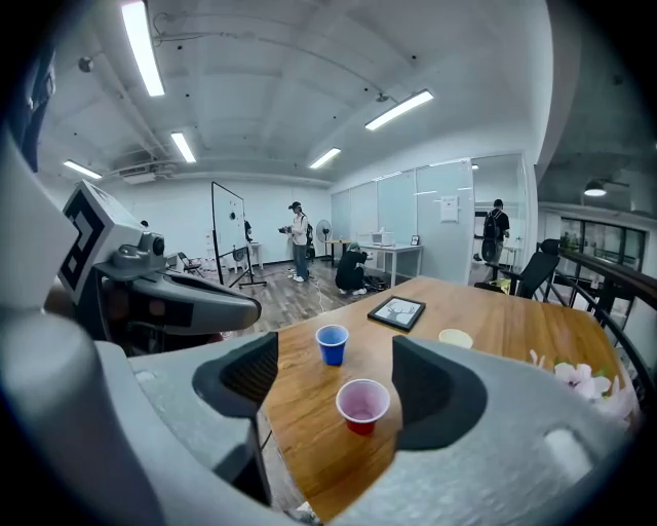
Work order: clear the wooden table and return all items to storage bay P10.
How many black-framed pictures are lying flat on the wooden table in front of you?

There is one black-framed picture lying on the wooden table.

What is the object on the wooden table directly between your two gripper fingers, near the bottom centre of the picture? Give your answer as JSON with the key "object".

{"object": "cup"}

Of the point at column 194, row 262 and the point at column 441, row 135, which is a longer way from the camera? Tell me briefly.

Looks like the point at column 194, row 262.

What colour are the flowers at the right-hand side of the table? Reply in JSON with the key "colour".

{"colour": "pale pink"}

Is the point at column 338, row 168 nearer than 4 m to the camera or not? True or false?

false

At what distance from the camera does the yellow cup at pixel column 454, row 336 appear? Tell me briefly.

The camera is 0.28 m from the yellow cup at pixel column 454, row 336.

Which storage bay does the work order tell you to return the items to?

The work order says to return the items to storage bay P10.

